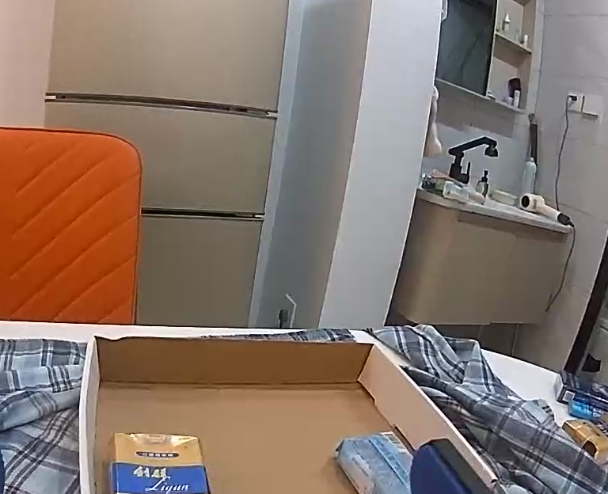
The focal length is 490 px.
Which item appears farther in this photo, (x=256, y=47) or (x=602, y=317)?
(x=602, y=317)

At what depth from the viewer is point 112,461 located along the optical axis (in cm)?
23.8

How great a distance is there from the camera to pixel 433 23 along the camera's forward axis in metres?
1.283

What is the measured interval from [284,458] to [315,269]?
3.785 feet

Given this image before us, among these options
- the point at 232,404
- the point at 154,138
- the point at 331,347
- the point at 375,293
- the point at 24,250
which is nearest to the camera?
the point at 232,404

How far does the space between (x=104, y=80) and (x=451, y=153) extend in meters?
1.394

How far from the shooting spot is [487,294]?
1642 mm

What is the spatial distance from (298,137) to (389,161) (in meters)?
0.377

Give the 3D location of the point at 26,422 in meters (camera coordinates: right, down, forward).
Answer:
(-0.186, 0.118, 0.275)

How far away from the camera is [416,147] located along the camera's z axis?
1367 millimetres

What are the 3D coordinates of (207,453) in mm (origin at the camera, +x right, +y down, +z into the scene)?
(-60, 134, 292)

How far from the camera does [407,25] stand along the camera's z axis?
1.254 m

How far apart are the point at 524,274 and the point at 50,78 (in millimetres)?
1638

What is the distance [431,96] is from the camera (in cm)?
134.0

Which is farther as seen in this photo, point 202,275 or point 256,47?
point 202,275

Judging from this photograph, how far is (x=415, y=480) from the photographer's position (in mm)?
104

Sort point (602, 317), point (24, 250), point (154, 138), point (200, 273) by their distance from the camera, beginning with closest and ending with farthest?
point (24, 250) < point (154, 138) < point (200, 273) < point (602, 317)

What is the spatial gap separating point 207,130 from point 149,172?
0.159 meters

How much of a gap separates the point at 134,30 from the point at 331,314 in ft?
3.050

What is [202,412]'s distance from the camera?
1.093ft

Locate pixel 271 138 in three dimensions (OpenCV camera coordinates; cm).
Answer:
(-6.9, -25.3, 111.5)

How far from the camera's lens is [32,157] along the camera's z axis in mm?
576

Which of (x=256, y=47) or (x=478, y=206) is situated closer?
(x=256, y=47)
